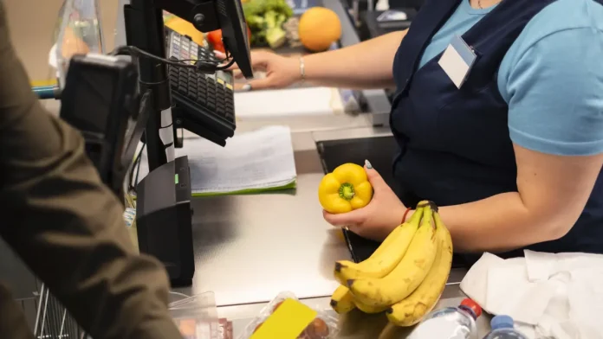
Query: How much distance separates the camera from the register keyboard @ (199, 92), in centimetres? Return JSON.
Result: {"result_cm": 173.4}
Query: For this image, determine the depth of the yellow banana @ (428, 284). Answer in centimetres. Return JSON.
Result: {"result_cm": 150.7}
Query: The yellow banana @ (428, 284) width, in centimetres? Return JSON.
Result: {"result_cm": 3.2}
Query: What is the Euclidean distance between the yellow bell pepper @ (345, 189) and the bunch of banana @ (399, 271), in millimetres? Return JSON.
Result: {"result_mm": 224}
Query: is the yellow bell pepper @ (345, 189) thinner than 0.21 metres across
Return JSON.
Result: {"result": true}
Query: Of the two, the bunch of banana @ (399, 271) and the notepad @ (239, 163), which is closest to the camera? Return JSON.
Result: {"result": "bunch of banana"}
